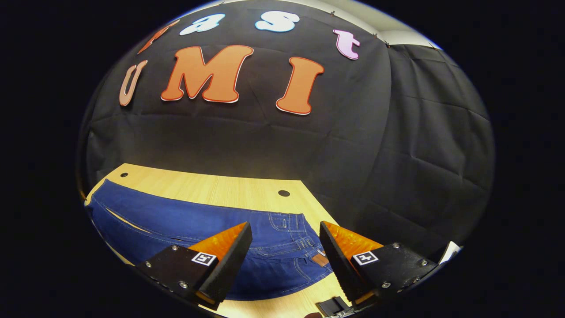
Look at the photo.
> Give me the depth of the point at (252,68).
42 cm, roughly.
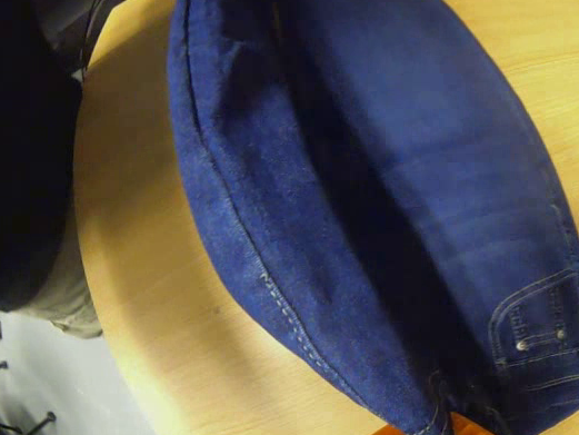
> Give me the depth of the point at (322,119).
28 cm, roughly.
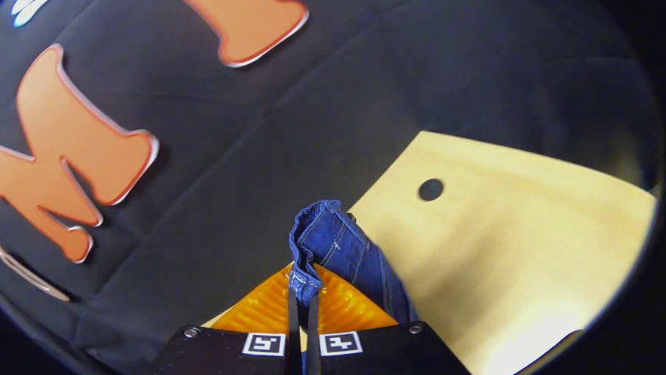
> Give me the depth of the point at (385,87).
45 cm, roughly.
